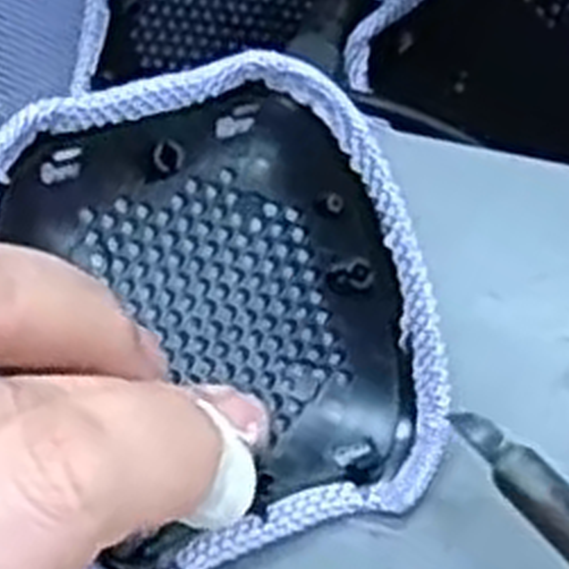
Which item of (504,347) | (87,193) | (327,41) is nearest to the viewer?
(87,193)

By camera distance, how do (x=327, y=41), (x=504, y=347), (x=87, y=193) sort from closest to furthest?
(x=87, y=193) → (x=504, y=347) → (x=327, y=41)

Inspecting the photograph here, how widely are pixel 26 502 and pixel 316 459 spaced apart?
84mm

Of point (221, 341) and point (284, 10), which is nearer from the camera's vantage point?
point (221, 341)

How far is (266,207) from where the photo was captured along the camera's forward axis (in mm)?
243

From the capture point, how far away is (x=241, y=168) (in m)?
0.241

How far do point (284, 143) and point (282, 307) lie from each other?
0.095 feet

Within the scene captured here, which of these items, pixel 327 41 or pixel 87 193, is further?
pixel 327 41

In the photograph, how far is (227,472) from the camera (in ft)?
0.624

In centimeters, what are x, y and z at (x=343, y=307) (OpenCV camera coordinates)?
(1.1, 0.4, 24.6)

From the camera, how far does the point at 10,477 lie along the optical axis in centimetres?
16.4

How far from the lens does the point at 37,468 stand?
16.4cm

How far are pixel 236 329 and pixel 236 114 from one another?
3.8 cm

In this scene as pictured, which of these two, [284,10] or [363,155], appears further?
[284,10]

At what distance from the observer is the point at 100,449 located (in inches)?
6.58

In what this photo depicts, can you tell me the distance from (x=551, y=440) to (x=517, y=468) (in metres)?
0.034

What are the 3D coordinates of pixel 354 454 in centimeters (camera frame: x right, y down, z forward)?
(1.2, 3.0, 24.2)

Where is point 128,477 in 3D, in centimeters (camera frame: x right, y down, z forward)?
(-1.9, 2.3, 16.8)

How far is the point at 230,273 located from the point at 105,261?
23 mm

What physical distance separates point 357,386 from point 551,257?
4.9 cm

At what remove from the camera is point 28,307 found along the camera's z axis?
0.188m

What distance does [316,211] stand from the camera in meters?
0.245

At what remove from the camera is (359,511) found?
0.238 metres
